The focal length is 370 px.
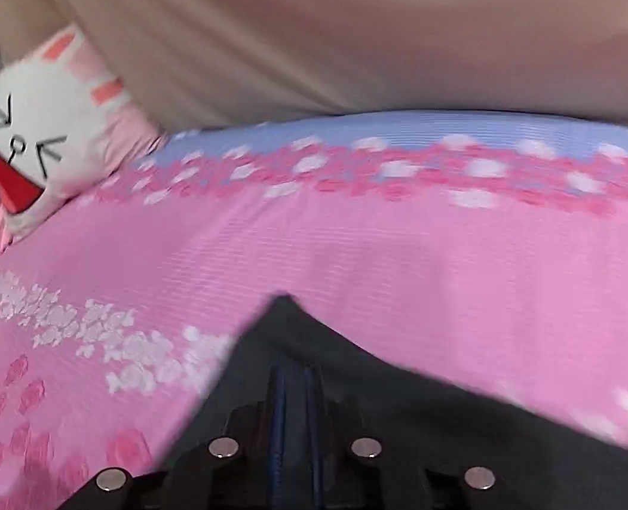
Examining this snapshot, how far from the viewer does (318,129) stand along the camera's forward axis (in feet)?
1.638

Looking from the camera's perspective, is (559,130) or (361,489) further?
(559,130)

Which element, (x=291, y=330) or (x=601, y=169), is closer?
(x=291, y=330)

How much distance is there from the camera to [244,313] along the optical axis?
0.262 m

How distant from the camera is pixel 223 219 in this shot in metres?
0.375

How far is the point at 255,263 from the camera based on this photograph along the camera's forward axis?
0.304 meters

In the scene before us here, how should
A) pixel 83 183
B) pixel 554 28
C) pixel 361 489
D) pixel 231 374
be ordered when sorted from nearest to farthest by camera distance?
pixel 361 489
pixel 231 374
pixel 554 28
pixel 83 183

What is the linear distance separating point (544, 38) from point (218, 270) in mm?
416

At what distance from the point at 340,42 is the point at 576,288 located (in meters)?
0.377

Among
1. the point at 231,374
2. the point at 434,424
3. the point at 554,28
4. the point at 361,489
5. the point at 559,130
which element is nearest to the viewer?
the point at 361,489

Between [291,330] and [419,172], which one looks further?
[419,172]

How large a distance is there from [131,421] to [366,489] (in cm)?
20.6

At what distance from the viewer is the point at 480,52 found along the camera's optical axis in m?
0.344

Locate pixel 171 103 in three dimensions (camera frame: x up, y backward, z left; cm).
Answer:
(29.0, -61.8, 26.2)

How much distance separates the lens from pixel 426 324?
21.8 cm

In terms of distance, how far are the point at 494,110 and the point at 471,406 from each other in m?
0.418

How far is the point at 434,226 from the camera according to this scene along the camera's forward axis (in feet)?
0.944

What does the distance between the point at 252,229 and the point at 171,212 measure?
0.464ft

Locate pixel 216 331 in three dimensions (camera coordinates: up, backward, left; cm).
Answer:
(-5.5, -25.4, 7.0)

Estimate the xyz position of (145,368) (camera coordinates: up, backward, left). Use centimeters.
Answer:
(-8.2, -24.1, 12.3)

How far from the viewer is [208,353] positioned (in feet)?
0.789

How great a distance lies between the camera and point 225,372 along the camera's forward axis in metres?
0.224

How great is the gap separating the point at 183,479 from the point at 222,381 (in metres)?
0.169
